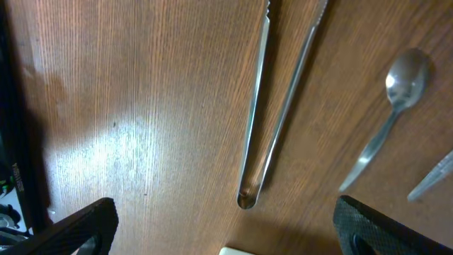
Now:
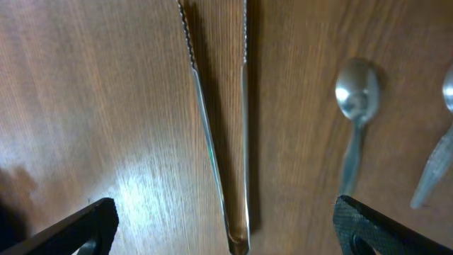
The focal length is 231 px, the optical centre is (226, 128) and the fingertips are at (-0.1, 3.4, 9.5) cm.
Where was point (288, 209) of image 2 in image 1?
[299, 176]
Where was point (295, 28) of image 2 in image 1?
[372, 4]
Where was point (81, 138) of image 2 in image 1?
[127, 59]
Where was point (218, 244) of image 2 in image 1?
[224, 193]
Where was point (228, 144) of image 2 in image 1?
[268, 100]
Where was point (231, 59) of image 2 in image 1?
[300, 19]
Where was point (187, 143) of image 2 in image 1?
[230, 91]
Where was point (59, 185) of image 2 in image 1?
[89, 102]
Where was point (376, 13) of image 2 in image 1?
[450, 10]
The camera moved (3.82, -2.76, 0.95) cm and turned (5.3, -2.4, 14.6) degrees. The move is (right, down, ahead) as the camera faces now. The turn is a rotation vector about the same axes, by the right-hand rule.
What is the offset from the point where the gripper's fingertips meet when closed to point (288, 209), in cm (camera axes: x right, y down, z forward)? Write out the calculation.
In image 1: (299, 176)
Lens distortion: small
Without the rotation = (299, 176) rotated by (-5.3, 2.4, -14.6) degrees = (324, 177)
Disparity in x = 324 - 288 = 36 px
Pixels from centre = 324 - 226 = 98 px
Depth = (focal length × move right - pixels from centre × move ahead) / disparity = (231 × 3.82 - 98 × 0.95) / 36 = (882.42 - 93.1) / 36 = 789.32 / 36 = 21.9 cm
Right of the camera = (x - centre x) × depth / focal length = (288 - 226) × 21.9 / 231 = 5.9 cm
Down from the camera = (y - centre y) × depth / focal length = (209 - 128) × 21.9 / 231 = 7.7 cm
Offset = (right, down, depth) - fingertips = (5.9, 7.7, 21.9) - (-0.1, 3.4, 9.5) = (6.0, 4.3, 12.4) cm
Between the fingers? no
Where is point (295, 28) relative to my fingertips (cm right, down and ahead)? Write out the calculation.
In image 1: (372, 4)
Lens distortion: small
Without the rotation = (372, 4) rotated by (-5.3, 2.4, -14.6) degrees = (345, -5)
Disparity in x = 345 - 295 = 50 px
Pixels from centre = 345 - 226 = 119 px
Depth = (focal length × move right - pixels from centre × move ahead) / disparity = (231 × 3.82 - 119 × 0.95) / 50 = (882.42 - 113.05) / 50 = 769.37 / 50 = 15.4 cm
Right of the camera = (x - centre x) × depth / focal length = (295 - 226) × 15.4 / 231 = 4.6 cm
Down from the camera = (y - centre y) × depth / focal length = (28 - 128) × 15.4 / 231 = -6.7 cm
Offset = (right, down, depth) - fingertips = (4.6, -6.7, 15.4) - (-0.1, 3.4, 9.5) = (4.7, -10.1, 5.9) cm
Between the fingers? no
